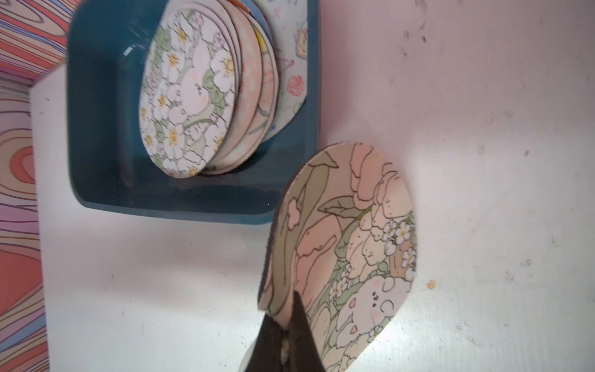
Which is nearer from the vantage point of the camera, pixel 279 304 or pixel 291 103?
pixel 279 304

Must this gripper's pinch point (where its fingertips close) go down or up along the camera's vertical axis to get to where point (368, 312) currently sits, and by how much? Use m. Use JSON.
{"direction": "down", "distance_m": 0.053}

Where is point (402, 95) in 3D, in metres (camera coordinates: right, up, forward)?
(0.103, 0.075, 0.187)

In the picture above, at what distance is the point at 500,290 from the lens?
0.160 m

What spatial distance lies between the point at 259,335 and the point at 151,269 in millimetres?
333

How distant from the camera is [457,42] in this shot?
0.171 metres

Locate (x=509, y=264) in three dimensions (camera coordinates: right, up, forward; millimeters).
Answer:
(168, -56, 158)

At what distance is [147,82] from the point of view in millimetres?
277

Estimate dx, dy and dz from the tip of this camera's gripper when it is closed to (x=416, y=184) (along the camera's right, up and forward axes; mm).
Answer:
(112, 51, 87)

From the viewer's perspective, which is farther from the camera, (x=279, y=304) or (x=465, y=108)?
(x=465, y=108)

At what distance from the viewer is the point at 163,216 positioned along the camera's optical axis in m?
0.206

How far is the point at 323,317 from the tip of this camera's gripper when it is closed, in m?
0.063

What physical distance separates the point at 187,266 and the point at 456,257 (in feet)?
1.019

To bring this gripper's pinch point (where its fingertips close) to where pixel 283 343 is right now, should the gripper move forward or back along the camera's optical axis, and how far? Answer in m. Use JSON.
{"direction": "back", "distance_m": 0.025}

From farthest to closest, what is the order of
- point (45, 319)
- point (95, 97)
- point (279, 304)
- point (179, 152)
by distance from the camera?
point (45, 319) → point (95, 97) → point (179, 152) → point (279, 304)

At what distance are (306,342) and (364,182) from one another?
4.09 inches

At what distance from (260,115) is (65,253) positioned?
52.3 centimetres

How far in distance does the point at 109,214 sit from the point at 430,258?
47.8cm

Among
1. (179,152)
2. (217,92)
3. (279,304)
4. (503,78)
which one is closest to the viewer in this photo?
(279,304)

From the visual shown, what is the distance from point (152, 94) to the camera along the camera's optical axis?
27.1 centimetres

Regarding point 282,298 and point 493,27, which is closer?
point 282,298

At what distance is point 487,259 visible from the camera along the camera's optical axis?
16.3cm

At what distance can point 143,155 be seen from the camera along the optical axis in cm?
32.2

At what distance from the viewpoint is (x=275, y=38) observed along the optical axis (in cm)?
22.8

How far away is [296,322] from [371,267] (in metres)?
0.115

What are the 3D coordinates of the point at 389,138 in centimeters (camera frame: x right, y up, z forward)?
(9.3, 4.1, 19.1)

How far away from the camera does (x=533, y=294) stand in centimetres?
15.3
